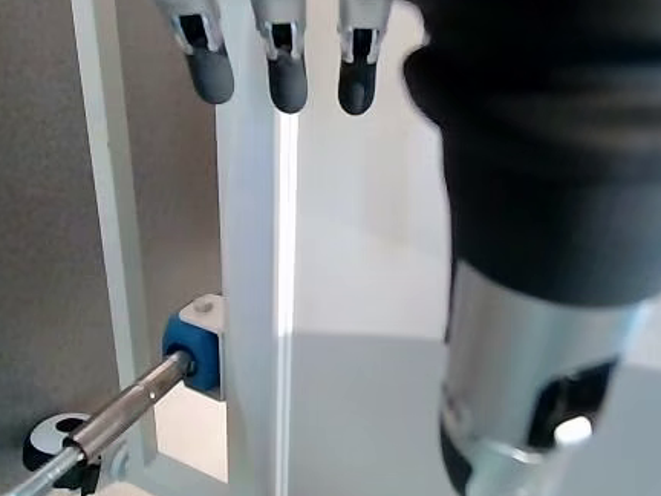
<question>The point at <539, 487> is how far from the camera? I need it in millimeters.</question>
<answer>178 mm</answer>
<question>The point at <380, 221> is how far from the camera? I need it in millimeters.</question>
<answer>186 mm</answer>
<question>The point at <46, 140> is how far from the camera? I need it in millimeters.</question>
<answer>567 mm</answer>
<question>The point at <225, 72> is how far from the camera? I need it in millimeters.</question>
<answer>165 mm</answer>
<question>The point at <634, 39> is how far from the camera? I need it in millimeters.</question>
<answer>47 mm</answer>
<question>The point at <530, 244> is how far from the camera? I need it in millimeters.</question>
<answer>61 mm</answer>
